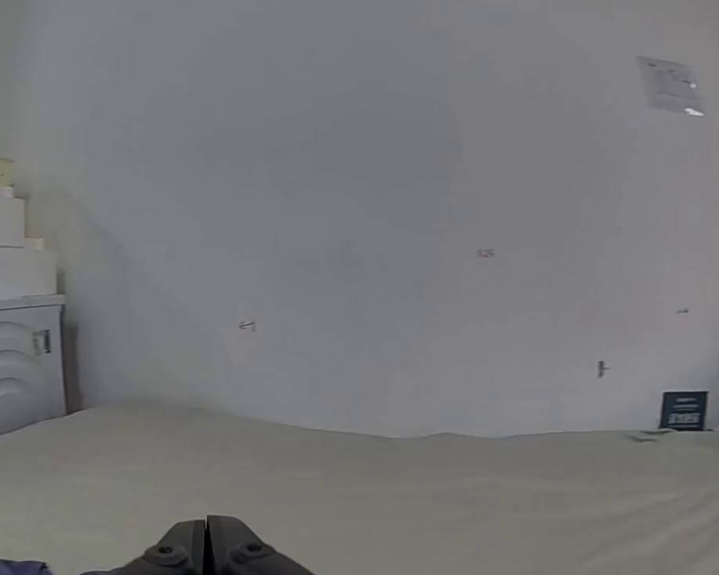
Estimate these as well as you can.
The range from the camera to the spot at pixel (371,290) is 1178 mm.
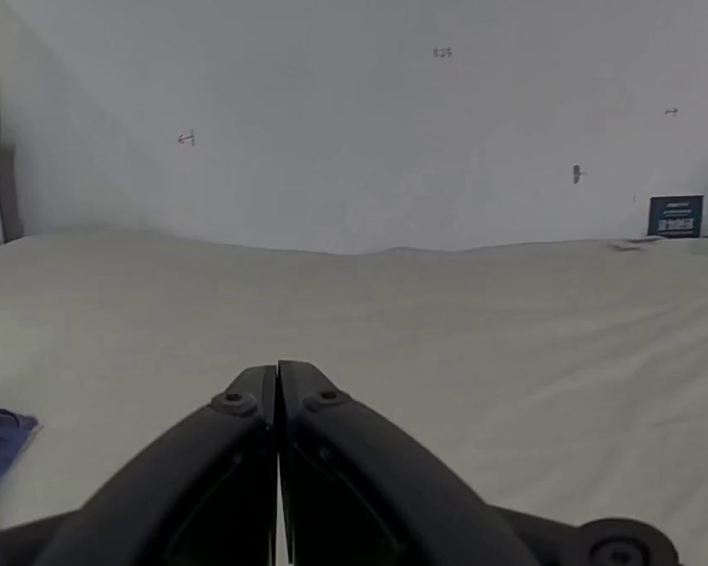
The range from the camera to the spot at pixel (293,223) is 1170 mm.
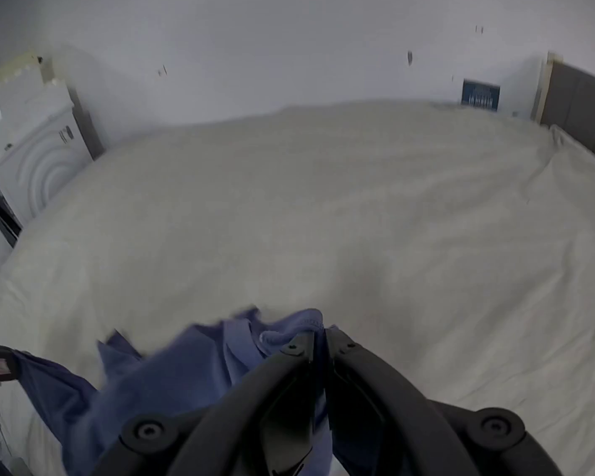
The range from the camera to the spot at pixel (291,227) is 324 mm.
